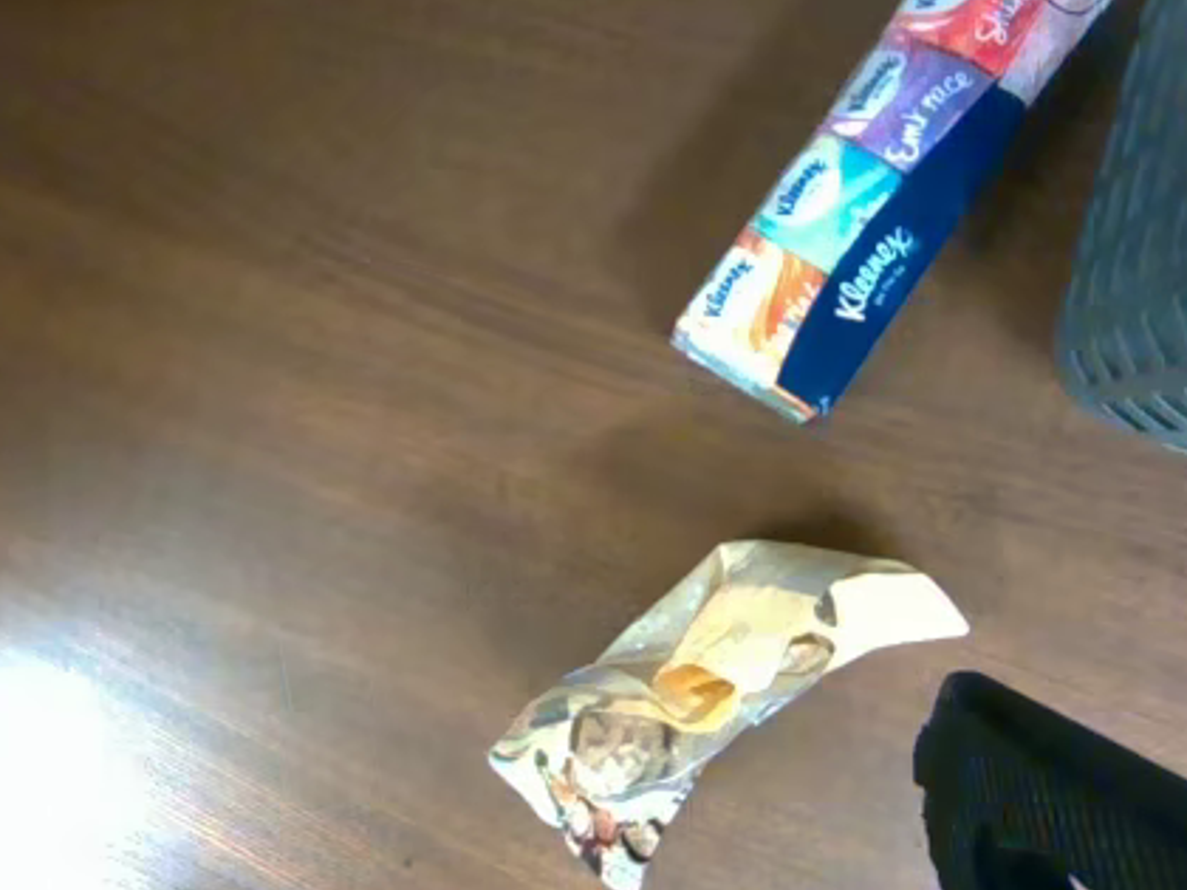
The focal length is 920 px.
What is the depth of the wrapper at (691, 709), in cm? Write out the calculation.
Real size ≈ 17.2 cm
Endpoints: (549, 824), (877, 560)
Size in the image = sqrt((877 - 549)^2 + (824 - 560)^2) = 421 px
Depth = focal length * real size / size in the image = 920 * 17.2 / 421 = 37.6 cm
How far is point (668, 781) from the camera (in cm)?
38.0
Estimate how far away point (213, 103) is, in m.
0.51
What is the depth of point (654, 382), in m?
0.45
